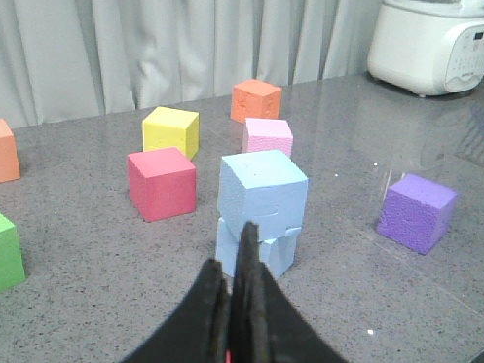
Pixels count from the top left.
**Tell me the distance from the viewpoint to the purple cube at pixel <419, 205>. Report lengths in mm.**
around 513 millimeters

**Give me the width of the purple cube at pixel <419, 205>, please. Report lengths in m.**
around 0.082 meters

